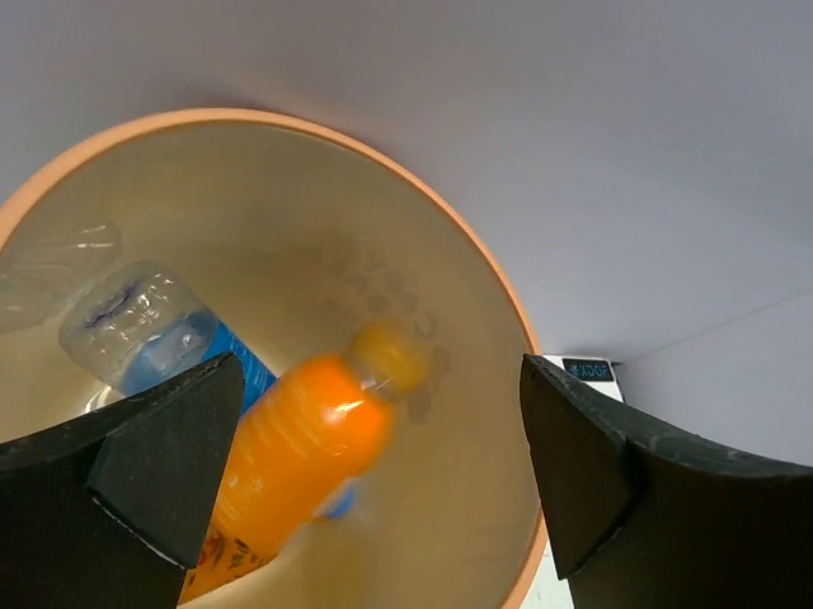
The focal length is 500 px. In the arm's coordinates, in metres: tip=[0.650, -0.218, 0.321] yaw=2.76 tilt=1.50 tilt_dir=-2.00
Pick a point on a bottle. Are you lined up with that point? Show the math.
Bottle: pixel (320, 428)
Spot straight below the gripper: (264, 450)
Gap right in the image ≈ 0.018 m
Gap up in the image ≈ 0.009 m
Image right, in the arm's axes = (cos(yaw), sin(yaw)) = (cos(2.76), sin(2.76)) = (-0.928, 0.372)
Image up, in the arm's axes = (-sin(yaw), cos(yaw)) = (-0.372, -0.928)
Move = gap right × image right + gap up × image up = 0.018 × (-0.928, 0.372) + 0.009 × (-0.372, -0.928) = (-0.020, -0.002) m
Target = tip + move = (0.650, -0.218) + (-0.020, -0.002) = (0.630, -0.220) m
Distance to move = √((-0.020)² + (-0.002)²) = 0.02010 m
Lined up (within 0.02 m)? 0.02010 ≥ 0.02, so no
